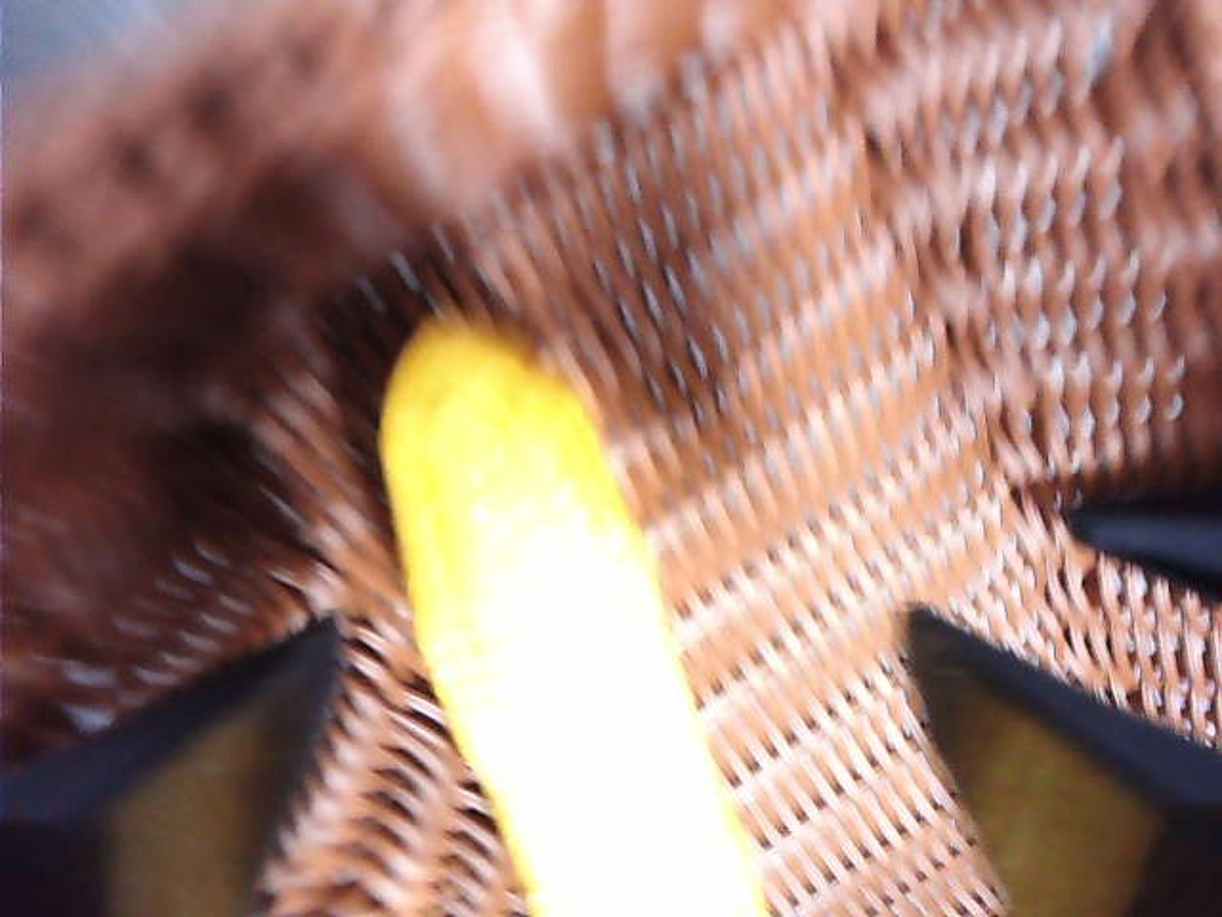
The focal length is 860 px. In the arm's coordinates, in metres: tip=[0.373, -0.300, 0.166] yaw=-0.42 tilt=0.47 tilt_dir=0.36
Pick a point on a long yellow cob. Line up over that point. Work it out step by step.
Long yellow cob: at (545, 639)
Going straight down, the gripper lands at: (569, 599)
Offset right in the image ≈ -0.005 m
Offset up in the image ≈ -0.007 m
Image right, in the arm's axes = (cos(yaw), sin(yaw)) = (cos(-0.42), sin(-0.42)) = (0.913, -0.408)
Image up, in the arm's axes = (-sin(yaw), cos(yaw)) = (0.408, 0.913)
Move = offset right * image right + offset up * image up = -0.005 * (0.913, -0.408) + (-0.007) * (0.408, 0.913) = (-0.007, -0.004) m
New position = tip + move = (0.373, -0.300) + (-0.007, -0.004) = (0.366, -0.304) m
Length of the move = sqrt((-0.007)^2 + (-0.004)^2) = 0.008 m
Lined up already (within 0.02 m)? 0.008 < 0.02, so yes
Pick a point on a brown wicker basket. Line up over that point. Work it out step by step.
Brown wicker basket: at (875, 285)
Going straight down, the gripper lands at: (569, 599)
Offset right in the image ≈ 0.081 m
Offset up in the image ≈ 0.066 m
Image right, in the arm's axes = (cos(yaw), sin(yaw)) = (cos(-0.42), sin(-0.42)) = (0.913, -0.408)
Image up, in the arm's axes = (-sin(yaw), cos(yaw)) = (0.408, 0.913)
Move = offset right * image right + offset up * image up = 0.081 * (0.913, -0.408) + 0.066 * (0.408, 0.913) = (0.101, 0.027) m
New position = tip + move = (0.373, -0.300) + (0.101, 0.027) = (0.474, -0.273) m
Length of the move = sqrt(0.101^2 + 0.027^2) = 0.105 m
Lined up already (within 0.02 m)? 0.105 >= 0.02, so no
